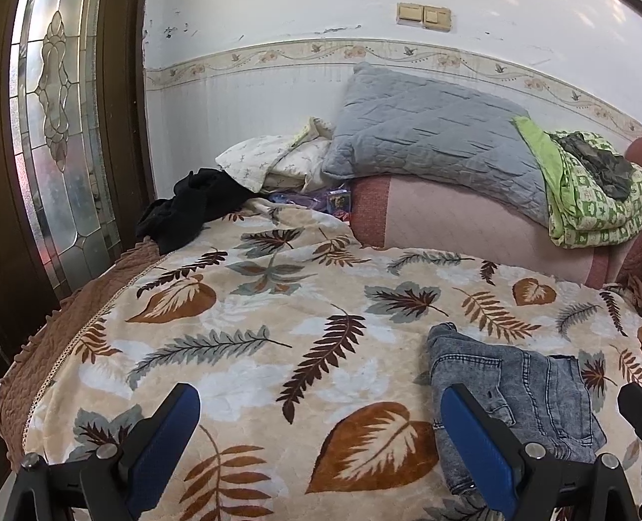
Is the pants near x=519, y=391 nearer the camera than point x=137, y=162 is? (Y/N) Y.
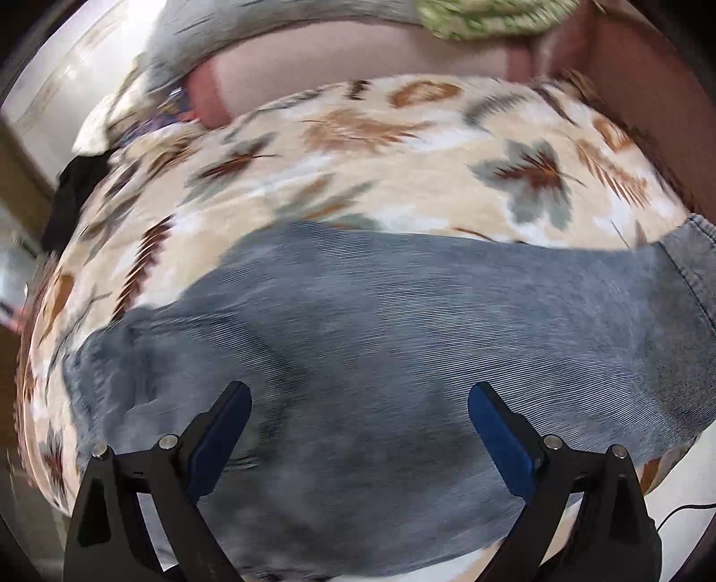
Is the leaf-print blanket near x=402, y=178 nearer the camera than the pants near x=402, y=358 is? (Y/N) N.
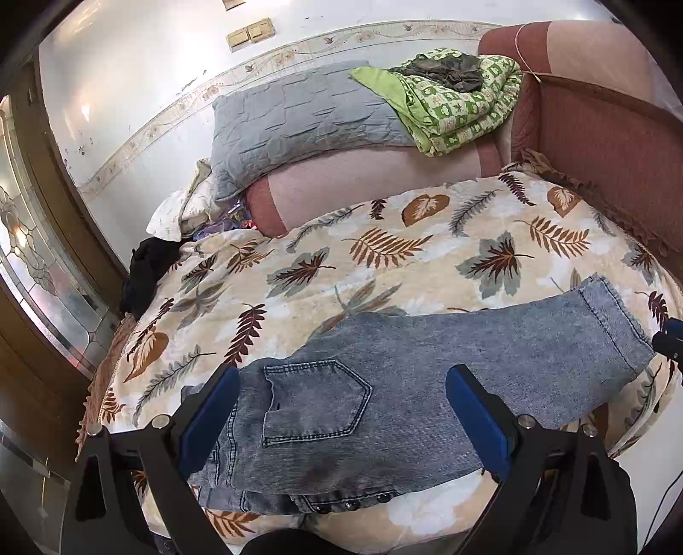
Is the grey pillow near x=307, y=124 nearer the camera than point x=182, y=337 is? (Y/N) N.
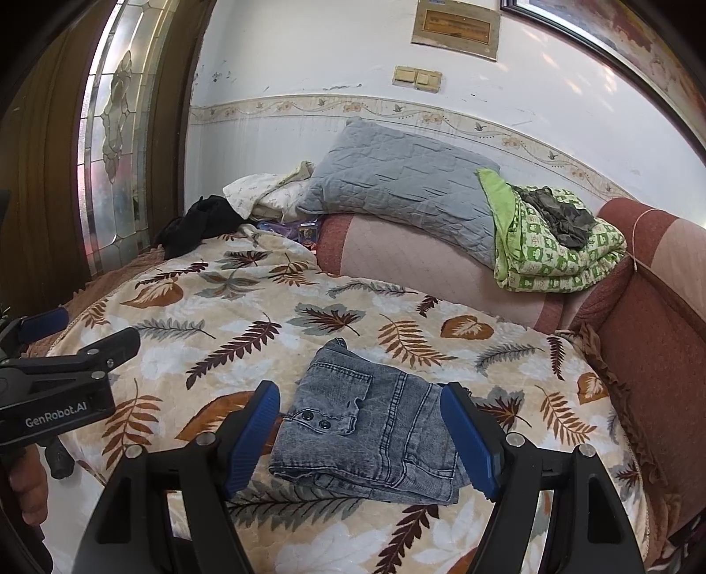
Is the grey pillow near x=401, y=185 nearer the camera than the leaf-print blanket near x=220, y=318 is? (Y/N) N.
